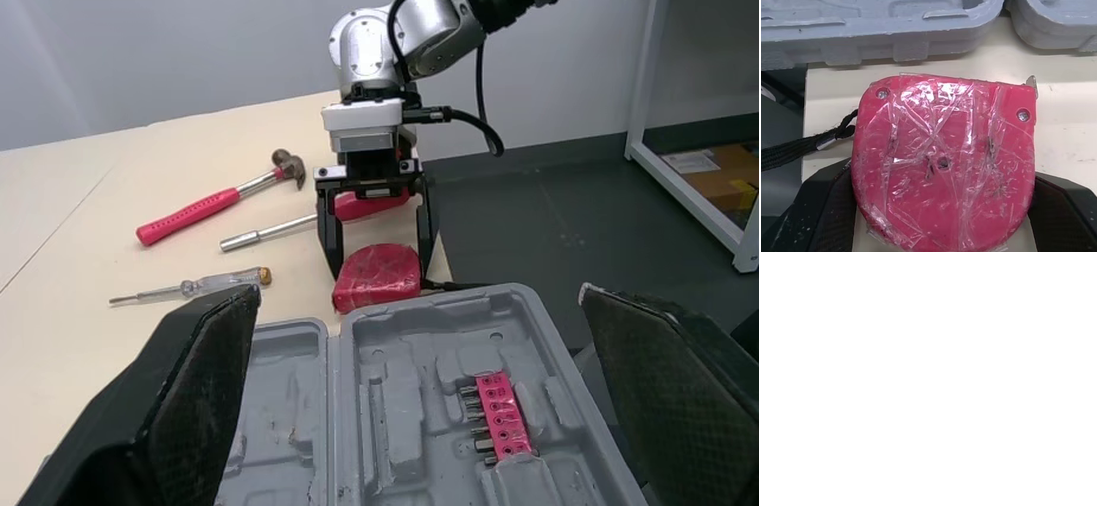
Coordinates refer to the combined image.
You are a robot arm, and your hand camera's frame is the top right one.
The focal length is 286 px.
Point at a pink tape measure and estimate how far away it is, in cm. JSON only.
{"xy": [943, 175], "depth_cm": 8.3}
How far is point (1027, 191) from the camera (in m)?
0.085
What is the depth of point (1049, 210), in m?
0.084
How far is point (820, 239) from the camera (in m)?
0.062
